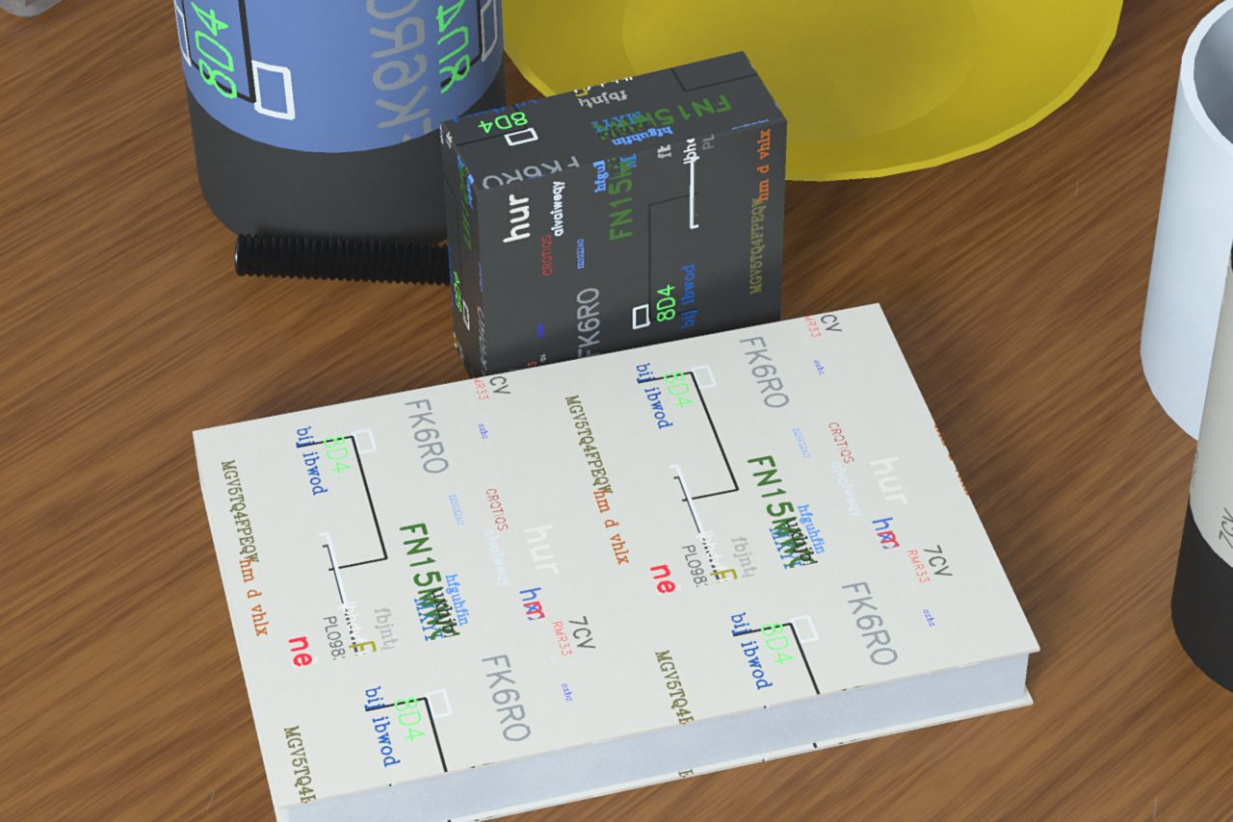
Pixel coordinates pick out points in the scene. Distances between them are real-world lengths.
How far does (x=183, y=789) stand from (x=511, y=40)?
259mm

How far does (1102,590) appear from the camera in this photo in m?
0.771

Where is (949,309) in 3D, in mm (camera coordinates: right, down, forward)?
(89, -27, 844)

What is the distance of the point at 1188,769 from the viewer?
28.81 inches

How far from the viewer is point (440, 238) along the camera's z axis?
0.864 metres

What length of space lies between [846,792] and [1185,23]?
30.9 cm

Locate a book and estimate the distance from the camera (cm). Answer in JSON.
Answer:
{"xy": [604, 575], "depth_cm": 74.9}

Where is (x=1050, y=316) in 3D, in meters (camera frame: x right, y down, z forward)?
(0.116, -0.025, 0.841)

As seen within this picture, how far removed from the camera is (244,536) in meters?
0.760

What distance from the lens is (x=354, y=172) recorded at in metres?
0.836

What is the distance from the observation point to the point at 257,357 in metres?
0.833

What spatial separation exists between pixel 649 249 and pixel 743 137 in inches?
1.52

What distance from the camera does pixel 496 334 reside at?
795 millimetres

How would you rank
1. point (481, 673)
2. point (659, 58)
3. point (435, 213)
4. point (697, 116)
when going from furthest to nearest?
point (659, 58) → point (435, 213) → point (697, 116) → point (481, 673)

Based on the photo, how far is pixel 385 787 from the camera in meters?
0.708

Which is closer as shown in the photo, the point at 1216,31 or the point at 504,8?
the point at 1216,31

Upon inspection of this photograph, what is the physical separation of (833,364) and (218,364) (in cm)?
16.4

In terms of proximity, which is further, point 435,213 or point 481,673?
point 435,213
